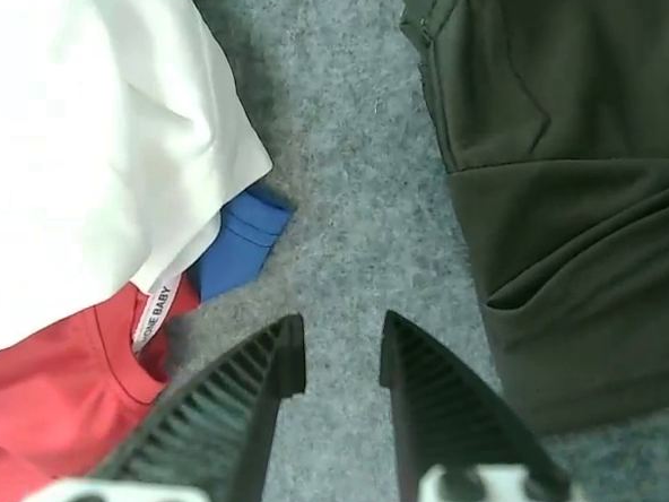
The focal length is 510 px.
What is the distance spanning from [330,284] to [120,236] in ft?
0.302

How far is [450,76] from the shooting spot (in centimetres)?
20.4

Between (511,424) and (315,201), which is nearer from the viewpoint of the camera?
(511,424)

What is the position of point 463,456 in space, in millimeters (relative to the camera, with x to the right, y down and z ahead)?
(21, 33, 82)

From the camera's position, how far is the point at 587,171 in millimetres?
200

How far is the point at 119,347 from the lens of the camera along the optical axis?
206mm

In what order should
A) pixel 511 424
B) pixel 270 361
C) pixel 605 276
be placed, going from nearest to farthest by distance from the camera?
pixel 511 424, pixel 270 361, pixel 605 276

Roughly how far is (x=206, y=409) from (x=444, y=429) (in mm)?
44

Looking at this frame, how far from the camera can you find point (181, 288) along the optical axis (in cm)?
21.1

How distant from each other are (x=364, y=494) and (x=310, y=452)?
2.9 centimetres

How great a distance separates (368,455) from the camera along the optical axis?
22.1 cm

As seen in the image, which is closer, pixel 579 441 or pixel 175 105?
pixel 175 105

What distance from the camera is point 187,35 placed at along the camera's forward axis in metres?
0.174

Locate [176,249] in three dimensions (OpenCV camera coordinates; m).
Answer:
(-0.055, -0.001, 0.179)

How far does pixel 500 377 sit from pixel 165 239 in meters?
0.144

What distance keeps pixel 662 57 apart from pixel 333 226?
143 millimetres

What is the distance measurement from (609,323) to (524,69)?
0.106m

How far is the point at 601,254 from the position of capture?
0.201m

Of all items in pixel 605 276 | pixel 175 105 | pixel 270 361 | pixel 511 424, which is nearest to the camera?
pixel 511 424

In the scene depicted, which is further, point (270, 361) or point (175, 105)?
point (175, 105)

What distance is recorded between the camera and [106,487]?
0.074 meters

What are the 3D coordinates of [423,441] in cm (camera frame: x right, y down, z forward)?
(1.5, 3.2, 8.7)

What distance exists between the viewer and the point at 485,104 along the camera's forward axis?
8.00 inches
